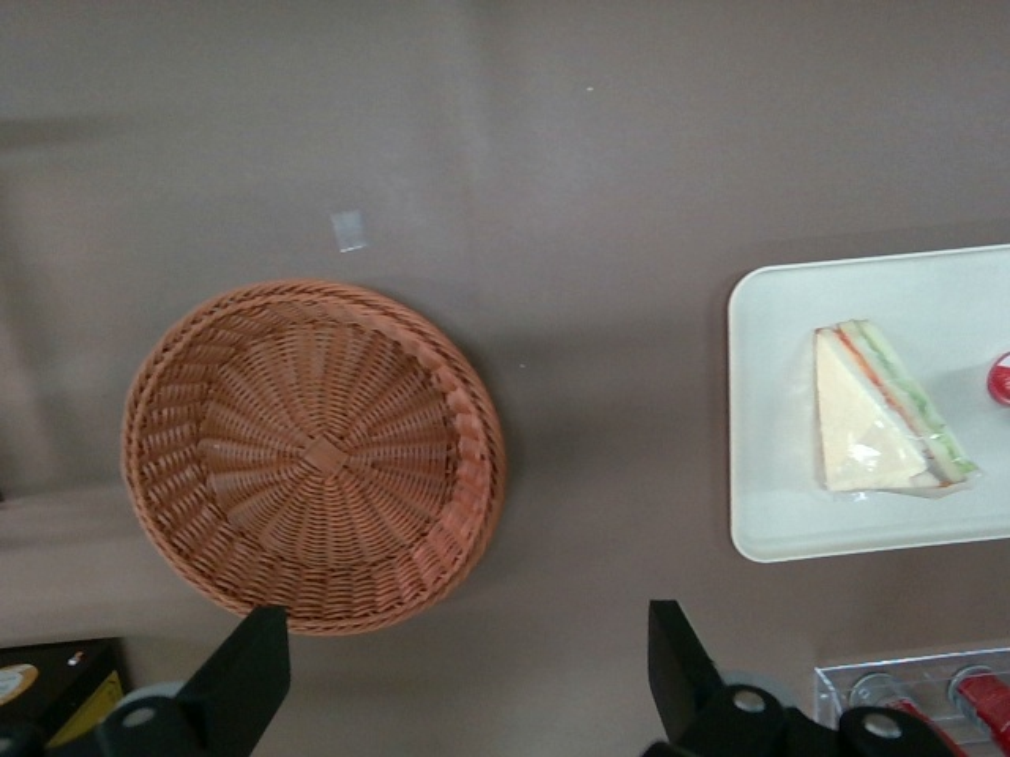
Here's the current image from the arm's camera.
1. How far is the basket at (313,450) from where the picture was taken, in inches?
~20.3 inches
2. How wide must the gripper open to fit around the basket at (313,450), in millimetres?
~294 millimetres
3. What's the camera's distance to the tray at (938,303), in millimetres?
~509 millimetres
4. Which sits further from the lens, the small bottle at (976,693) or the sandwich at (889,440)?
the small bottle
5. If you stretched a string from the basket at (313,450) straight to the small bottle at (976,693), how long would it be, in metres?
~0.636 metres
